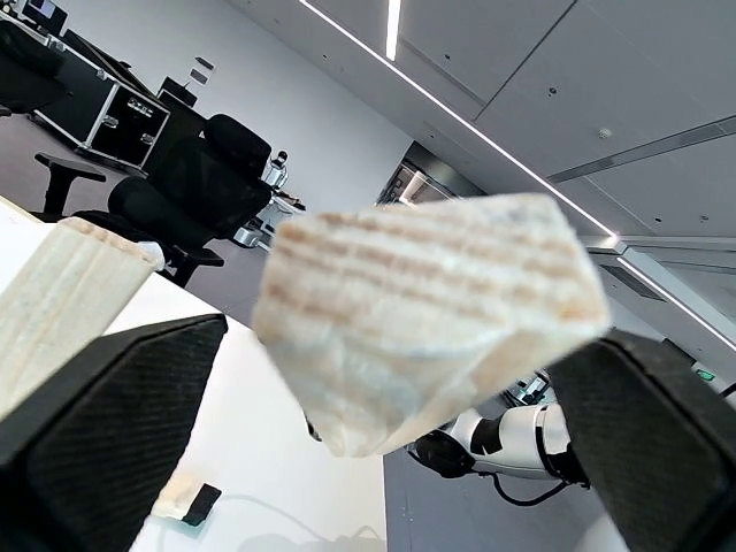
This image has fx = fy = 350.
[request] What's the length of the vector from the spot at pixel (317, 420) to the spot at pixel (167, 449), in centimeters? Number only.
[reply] 4.3
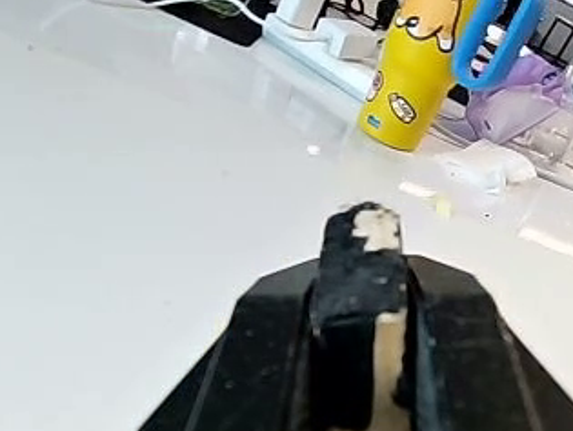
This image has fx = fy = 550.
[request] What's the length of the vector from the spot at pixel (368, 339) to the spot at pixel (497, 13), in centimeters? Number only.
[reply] 46.9
